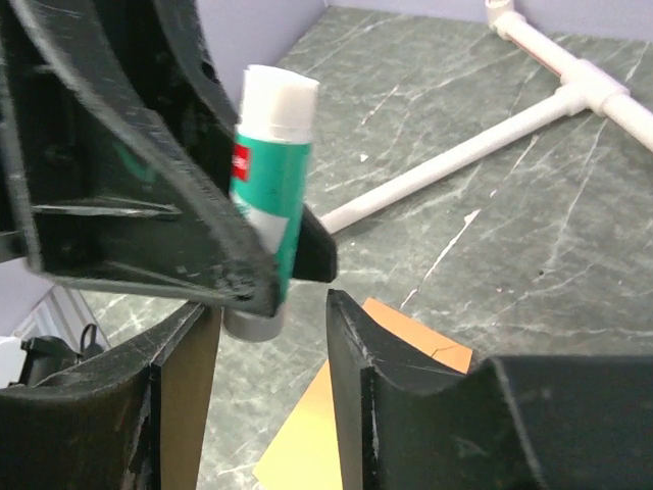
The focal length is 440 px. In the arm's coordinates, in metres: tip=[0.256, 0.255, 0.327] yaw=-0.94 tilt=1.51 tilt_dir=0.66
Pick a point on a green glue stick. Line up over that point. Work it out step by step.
Green glue stick: pixel (279, 92)
Where the gripper would land: (274, 298)
Offset right in the image: about 0.034 m
Offset up in the image: about 0.016 m
Image right, in the arm's axes = (cos(yaw), sin(yaw)) = (cos(-0.94), sin(-0.94)) = (0.590, -0.808)
Image up, in the arm's axes = (-sin(yaw), cos(yaw)) = (0.808, 0.590)
Move = offset right * image right + offset up * image up = 0.034 * (0.590, -0.808) + 0.016 * (0.808, 0.590) = (0.033, -0.018) m
New position = tip + move = (0.256, 0.255) + (0.033, -0.018) = (0.289, 0.237) m
Length of the move = sqrt(0.033^2 + (-0.018)^2) = 0.038 m
Lined up already (within 0.02 m)? 0.038 >= 0.02, so no
